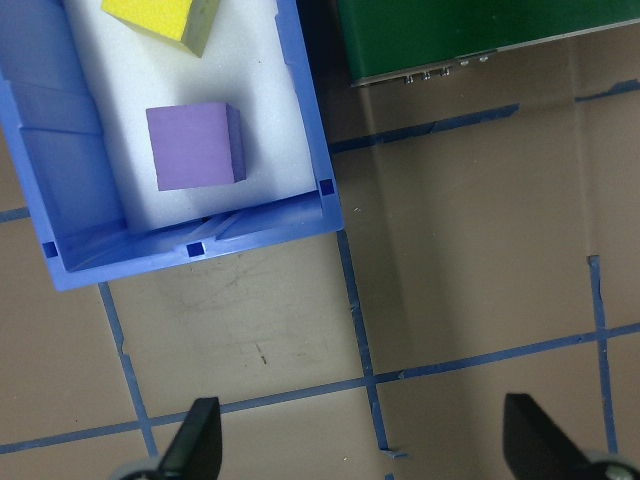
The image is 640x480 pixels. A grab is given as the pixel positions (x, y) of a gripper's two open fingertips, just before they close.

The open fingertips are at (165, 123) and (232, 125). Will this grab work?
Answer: No

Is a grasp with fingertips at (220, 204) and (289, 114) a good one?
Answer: No

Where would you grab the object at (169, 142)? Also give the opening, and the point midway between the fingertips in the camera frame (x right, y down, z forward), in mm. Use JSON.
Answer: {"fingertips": [[198, 101], [203, 193]], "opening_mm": 72, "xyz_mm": [-97, -73, 364]}

